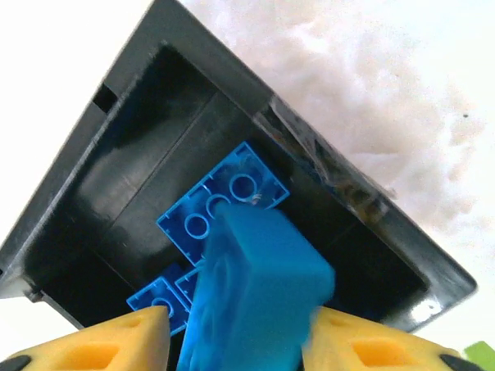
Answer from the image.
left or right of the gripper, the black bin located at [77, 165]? Left.
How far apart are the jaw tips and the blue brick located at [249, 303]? 0.8 inches.
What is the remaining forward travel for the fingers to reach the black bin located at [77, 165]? 1.3 inches.
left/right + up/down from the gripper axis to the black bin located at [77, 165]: Left 2.1 inches, then up 1.4 inches.
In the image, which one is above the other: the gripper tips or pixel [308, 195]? Pixel [308, 195].
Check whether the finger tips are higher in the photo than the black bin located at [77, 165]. No.
